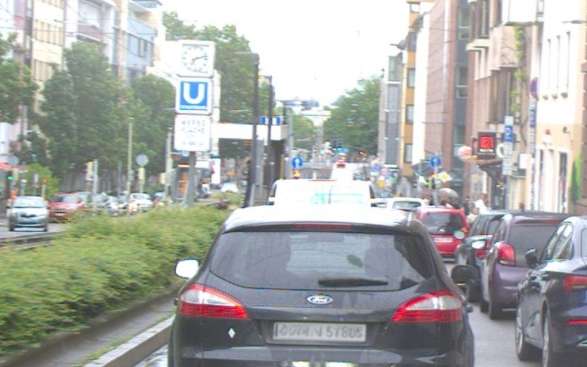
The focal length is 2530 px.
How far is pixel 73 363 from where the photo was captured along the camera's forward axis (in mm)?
19049

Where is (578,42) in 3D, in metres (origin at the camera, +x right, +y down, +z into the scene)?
(7.78, -3.81, 69.30)

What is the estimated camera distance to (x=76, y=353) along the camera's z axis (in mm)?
20025

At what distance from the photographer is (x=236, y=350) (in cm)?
1390

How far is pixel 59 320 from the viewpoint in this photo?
2045 cm

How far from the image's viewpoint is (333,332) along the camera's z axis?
13.8 metres

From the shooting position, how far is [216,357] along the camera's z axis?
45.6ft

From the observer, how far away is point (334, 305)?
13800 millimetres

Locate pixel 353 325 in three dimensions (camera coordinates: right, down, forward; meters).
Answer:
(0.33, 0.77, 13.84)

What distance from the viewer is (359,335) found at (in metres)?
13.8

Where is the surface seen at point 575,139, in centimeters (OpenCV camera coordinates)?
(767, -118, 6910)

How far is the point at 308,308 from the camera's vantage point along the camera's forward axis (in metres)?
13.8

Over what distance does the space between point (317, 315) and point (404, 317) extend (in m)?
0.49
